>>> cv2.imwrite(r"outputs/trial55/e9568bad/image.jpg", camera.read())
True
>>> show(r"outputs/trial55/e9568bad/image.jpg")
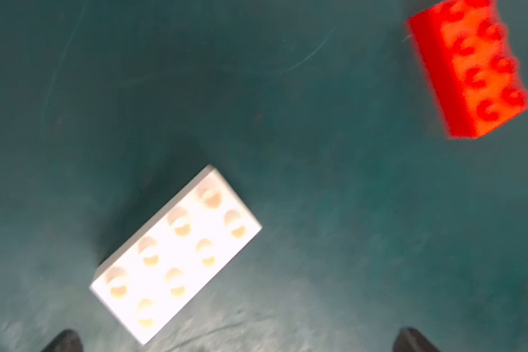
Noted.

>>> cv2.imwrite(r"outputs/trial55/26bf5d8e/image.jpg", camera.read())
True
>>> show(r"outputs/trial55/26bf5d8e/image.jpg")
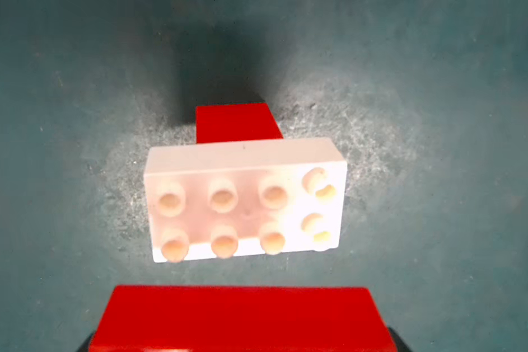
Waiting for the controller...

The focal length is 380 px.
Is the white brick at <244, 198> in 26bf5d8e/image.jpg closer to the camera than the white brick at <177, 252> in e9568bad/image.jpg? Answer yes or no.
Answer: Yes
